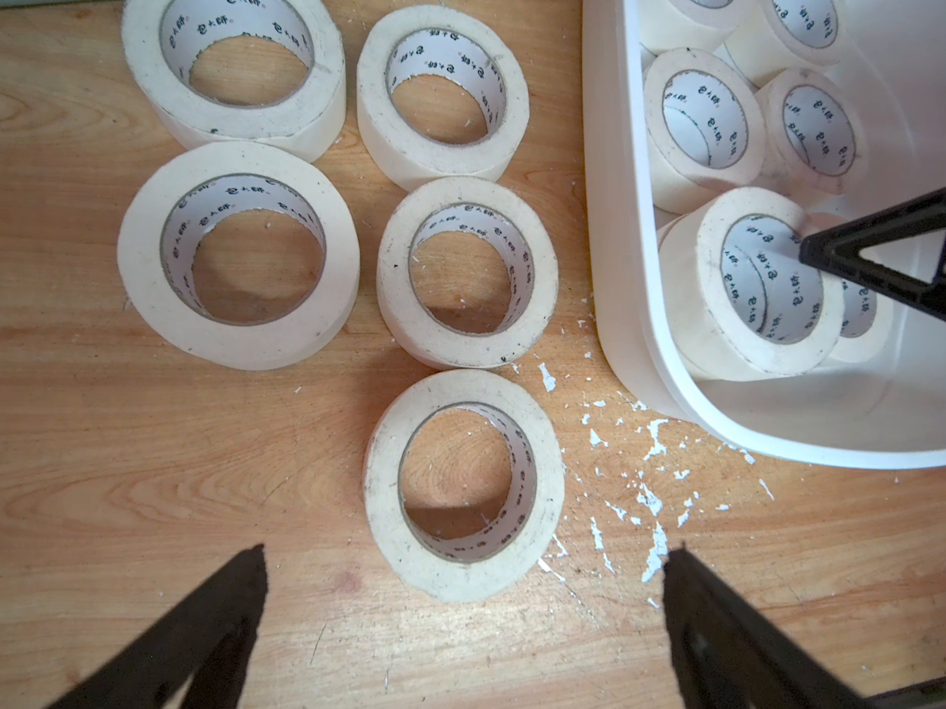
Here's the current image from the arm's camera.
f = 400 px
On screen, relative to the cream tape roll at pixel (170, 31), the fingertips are lower.
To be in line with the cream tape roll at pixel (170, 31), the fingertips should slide 16.0 centimeters left.
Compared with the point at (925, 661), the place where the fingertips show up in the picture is higher.
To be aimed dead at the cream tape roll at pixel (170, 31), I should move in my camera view up.
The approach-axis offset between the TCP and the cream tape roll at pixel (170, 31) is 20.9 centimeters.
